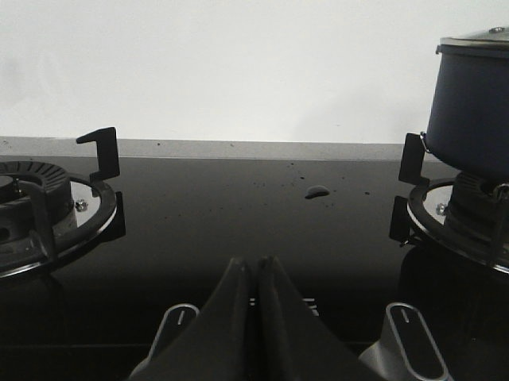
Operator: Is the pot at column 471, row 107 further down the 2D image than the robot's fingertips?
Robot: No.
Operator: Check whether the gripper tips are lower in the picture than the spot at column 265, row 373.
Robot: No.
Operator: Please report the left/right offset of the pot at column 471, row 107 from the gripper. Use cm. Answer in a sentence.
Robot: The lateral move that lines the hand up with the pot at column 471, row 107 is 15.4 centimetres right.
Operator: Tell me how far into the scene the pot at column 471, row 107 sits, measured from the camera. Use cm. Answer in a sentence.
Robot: The pot at column 471, row 107 is at a depth of 27.6 centimetres.
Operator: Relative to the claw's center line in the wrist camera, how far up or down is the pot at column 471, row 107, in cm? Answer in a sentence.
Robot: Relative to where the jaws point in the wrist view, the pot at column 471, row 107 is 1.9 centimetres up.
